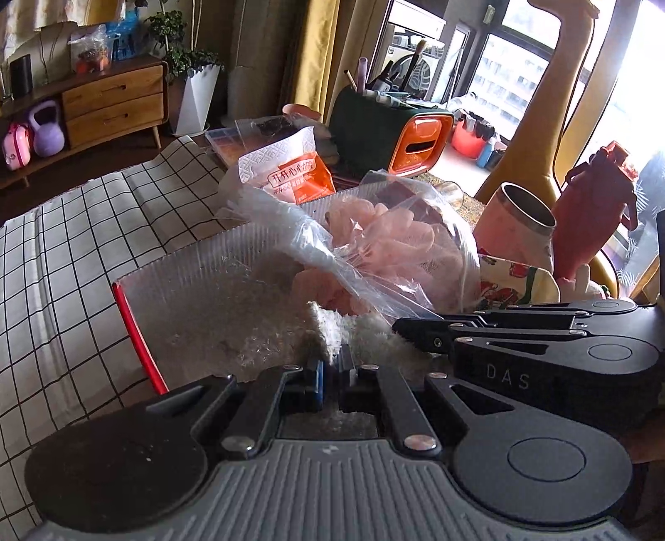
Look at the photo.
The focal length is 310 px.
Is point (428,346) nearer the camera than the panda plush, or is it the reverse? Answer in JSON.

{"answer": null}

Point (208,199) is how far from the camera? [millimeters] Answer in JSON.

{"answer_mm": 379}

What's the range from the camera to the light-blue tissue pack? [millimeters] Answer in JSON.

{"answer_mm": null}

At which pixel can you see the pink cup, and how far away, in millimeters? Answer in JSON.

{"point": [515, 229], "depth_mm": 294}

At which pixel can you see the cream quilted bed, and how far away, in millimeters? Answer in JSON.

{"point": null, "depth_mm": null}

